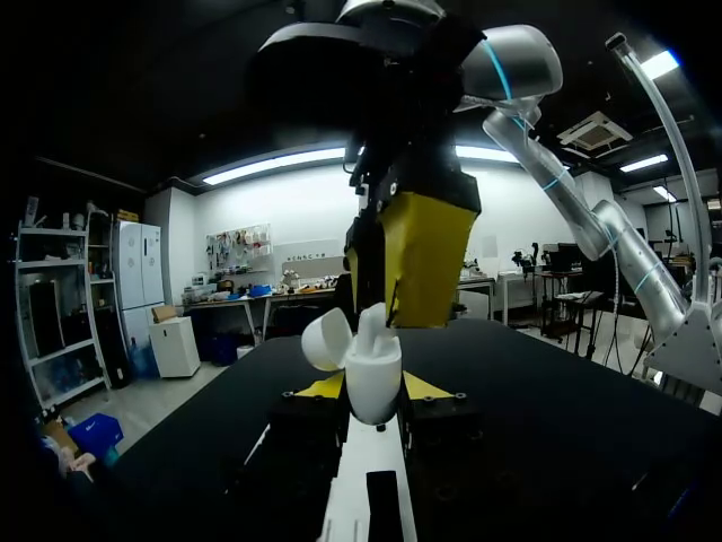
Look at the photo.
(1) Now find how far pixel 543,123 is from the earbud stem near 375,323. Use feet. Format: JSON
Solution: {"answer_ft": 14.6}
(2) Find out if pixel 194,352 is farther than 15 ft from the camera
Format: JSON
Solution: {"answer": false}
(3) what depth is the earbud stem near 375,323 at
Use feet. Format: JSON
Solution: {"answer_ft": 0.3}
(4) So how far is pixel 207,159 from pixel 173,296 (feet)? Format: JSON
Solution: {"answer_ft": 6.7}
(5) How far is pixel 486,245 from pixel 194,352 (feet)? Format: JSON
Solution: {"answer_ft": 12.4}
